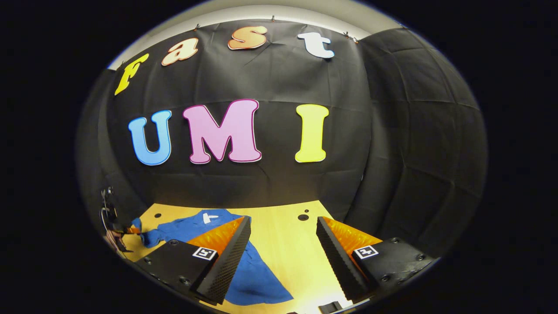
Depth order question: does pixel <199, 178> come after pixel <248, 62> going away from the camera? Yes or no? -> Yes.
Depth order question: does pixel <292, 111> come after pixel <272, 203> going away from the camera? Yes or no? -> No.
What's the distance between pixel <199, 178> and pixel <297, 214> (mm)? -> Approx. 542 mm.
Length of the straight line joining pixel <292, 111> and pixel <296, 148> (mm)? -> Approx. 197 mm.
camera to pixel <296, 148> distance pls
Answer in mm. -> Approx. 640 mm.
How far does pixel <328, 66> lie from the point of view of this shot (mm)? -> Approx. 561 mm.
